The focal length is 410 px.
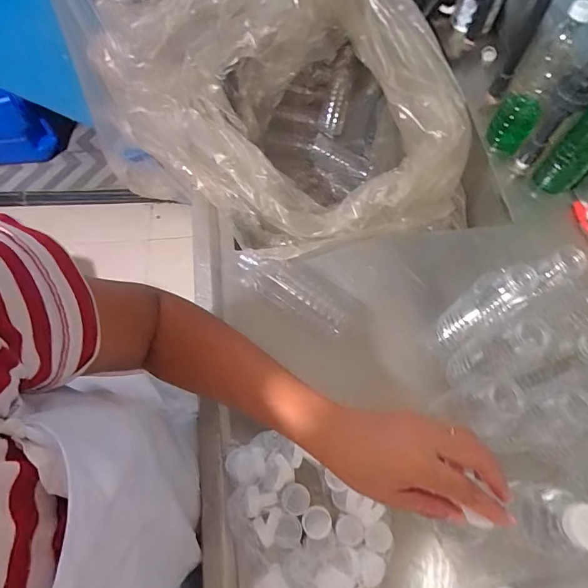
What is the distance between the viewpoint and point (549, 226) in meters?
0.65

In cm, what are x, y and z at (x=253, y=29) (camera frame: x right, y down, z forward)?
(-6.7, -43.3, 66.9)

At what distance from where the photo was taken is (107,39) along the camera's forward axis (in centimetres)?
98.9

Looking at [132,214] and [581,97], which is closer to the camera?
[581,97]

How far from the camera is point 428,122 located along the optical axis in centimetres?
64.2

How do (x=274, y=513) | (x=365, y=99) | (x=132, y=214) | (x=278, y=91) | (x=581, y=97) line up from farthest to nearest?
(x=132, y=214) > (x=365, y=99) > (x=278, y=91) > (x=581, y=97) > (x=274, y=513)

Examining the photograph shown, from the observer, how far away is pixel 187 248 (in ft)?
5.27

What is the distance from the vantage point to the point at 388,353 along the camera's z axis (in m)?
0.56

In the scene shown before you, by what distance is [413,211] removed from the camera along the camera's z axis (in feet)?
2.09

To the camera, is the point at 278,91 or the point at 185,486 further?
the point at 278,91

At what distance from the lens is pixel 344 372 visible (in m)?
0.58

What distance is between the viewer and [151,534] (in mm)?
296

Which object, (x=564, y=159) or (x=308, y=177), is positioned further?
(x=308, y=177)

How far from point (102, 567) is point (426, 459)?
0.22 meters

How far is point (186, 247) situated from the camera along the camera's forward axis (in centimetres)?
160.6

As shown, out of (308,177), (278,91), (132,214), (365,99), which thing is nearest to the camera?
(278,91)

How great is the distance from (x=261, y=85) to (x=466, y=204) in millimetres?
445

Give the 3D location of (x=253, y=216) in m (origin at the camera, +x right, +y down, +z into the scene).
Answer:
(-0.061, -0.116, 0.611)

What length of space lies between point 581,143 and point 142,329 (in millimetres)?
620

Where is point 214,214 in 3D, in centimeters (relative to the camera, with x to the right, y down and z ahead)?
(-12.1, -12.0, 62.2)

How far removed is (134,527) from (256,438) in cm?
22.1

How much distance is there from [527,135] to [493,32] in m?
0.30

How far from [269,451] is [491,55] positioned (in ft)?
2.55
